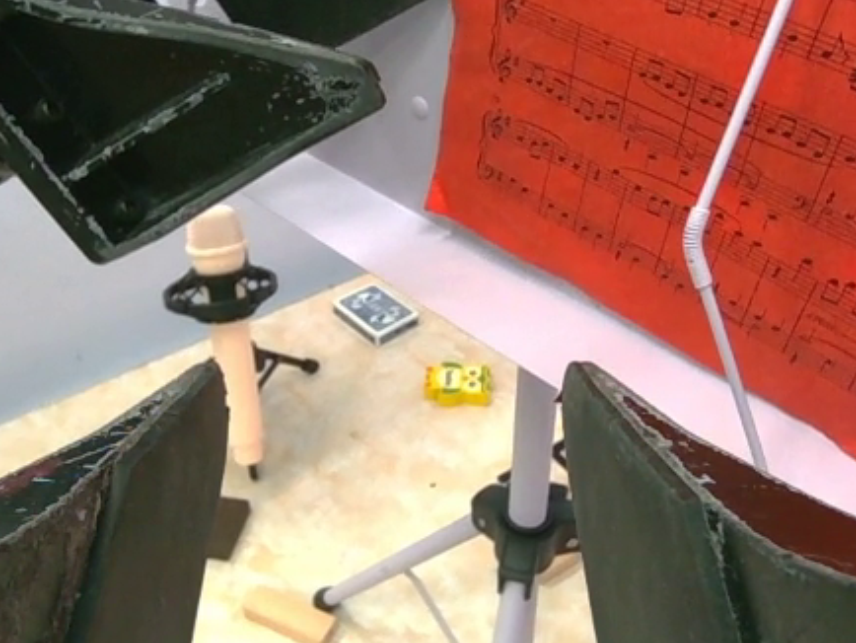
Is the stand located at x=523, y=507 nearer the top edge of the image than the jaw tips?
no
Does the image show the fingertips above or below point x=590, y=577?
above
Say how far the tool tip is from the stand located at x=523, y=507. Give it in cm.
29.9 cm
